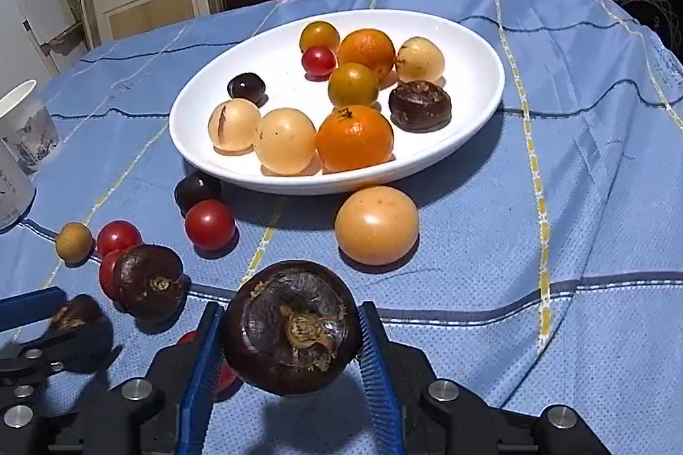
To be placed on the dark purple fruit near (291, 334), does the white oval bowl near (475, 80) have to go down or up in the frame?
down
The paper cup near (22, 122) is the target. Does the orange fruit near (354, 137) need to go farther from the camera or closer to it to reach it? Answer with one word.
farther
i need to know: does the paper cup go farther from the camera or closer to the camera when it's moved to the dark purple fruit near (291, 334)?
closer
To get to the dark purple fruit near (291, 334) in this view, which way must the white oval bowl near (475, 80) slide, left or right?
left
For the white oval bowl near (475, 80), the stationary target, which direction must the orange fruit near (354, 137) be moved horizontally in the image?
right
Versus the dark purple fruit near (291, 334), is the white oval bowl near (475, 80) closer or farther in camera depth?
farther
